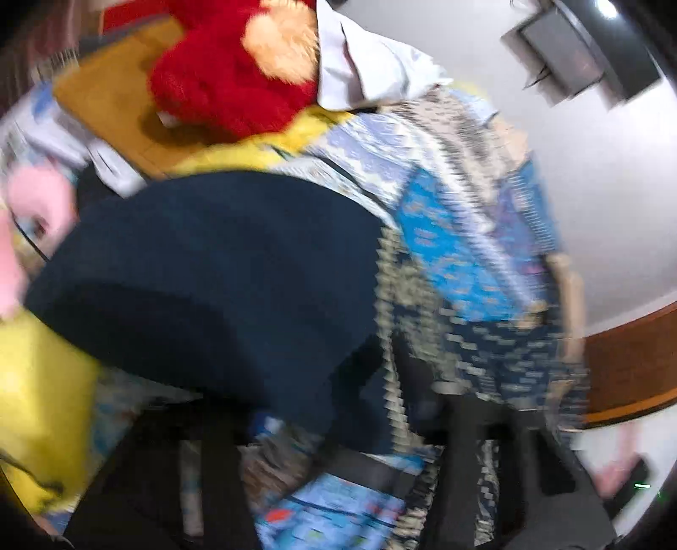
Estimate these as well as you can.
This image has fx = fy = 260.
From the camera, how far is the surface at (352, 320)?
12.7 cm, roughly.

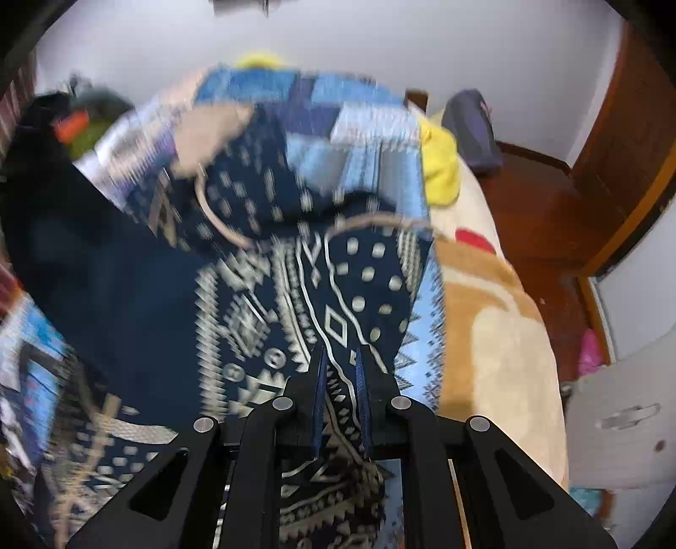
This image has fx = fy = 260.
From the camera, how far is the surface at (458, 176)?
31.9 cm, roughly.

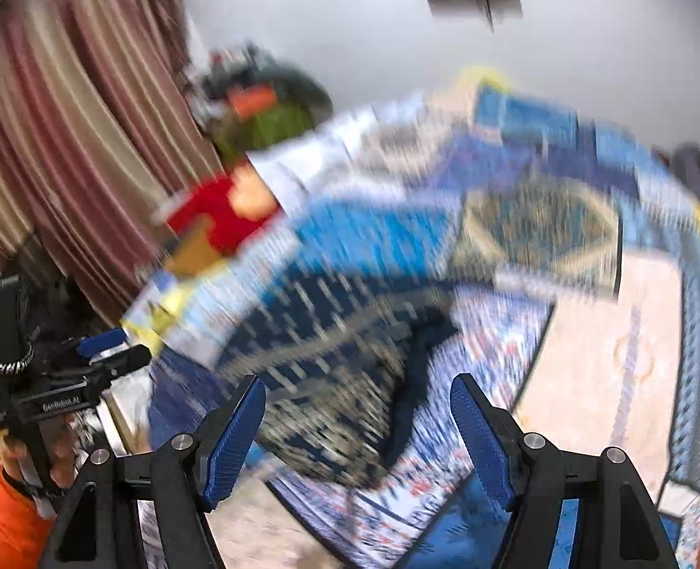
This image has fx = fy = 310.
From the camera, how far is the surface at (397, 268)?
46.3 cm, roughly.

